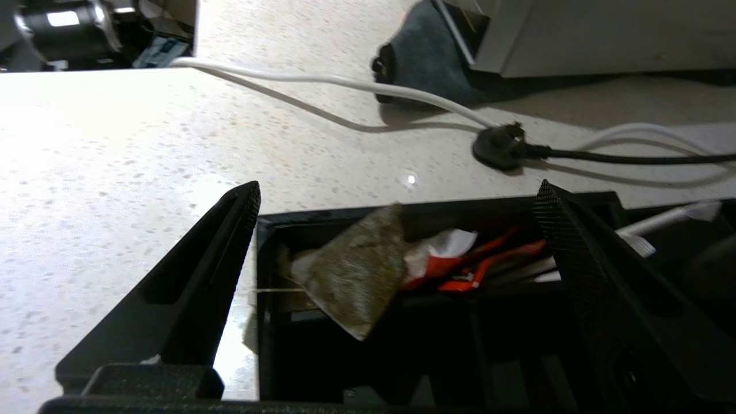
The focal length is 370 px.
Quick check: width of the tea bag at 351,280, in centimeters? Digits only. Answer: 3.8
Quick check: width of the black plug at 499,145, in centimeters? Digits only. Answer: 3.9
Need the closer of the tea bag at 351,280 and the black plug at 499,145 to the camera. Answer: tea bag
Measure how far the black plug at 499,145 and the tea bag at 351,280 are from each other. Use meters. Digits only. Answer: 0.197
